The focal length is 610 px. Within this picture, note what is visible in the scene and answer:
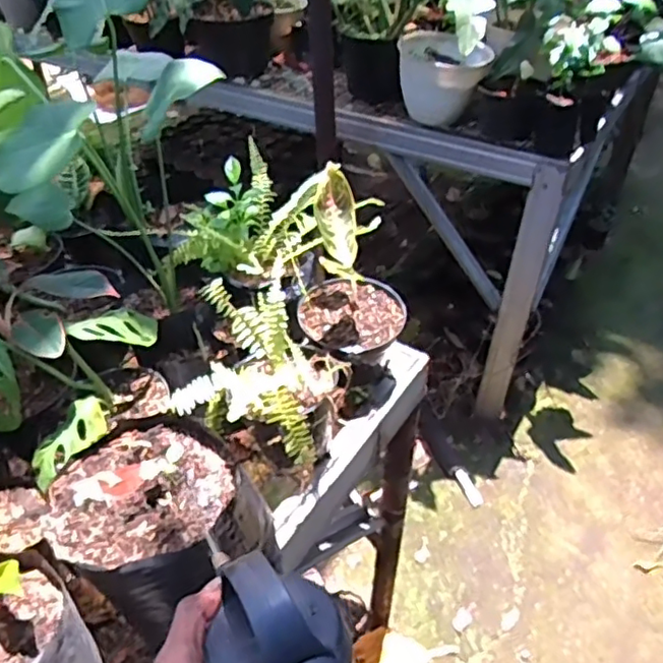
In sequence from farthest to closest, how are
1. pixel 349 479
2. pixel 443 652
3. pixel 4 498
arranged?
1. pixel 443 652
2. pixel 349 479
3. pixel 4 498

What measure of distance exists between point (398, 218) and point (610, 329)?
0.94 m

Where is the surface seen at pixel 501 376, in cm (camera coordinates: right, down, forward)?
(47.2, 12.5, 169.9)

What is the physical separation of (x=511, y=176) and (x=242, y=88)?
30.18 inches

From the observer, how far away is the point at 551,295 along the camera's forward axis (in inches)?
82.68

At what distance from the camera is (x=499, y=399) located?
5.787 ft

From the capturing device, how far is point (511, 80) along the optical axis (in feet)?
4.17

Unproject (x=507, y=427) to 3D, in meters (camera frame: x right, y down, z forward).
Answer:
(0.511, 0.278, 1.777)

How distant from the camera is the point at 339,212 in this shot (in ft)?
2.41

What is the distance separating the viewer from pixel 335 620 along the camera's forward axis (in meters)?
0.32

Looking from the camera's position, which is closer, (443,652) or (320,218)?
(320,218)

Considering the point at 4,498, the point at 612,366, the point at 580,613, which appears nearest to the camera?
the point at 4,498

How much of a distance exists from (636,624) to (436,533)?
48.6cm

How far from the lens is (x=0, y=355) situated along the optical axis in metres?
0.60

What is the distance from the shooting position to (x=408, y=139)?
138.7cm

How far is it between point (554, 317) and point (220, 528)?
1.82 meters

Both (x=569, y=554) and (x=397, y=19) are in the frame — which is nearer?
(x=397, y=19)

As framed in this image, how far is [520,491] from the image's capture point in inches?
64.66

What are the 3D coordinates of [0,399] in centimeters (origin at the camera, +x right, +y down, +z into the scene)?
(-33.0, 6.7, 61.1)

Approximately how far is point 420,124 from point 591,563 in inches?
44.60

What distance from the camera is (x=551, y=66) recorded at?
1236mm

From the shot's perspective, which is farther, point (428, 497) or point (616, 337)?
point (616, 337)

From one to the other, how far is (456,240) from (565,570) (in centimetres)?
85.1
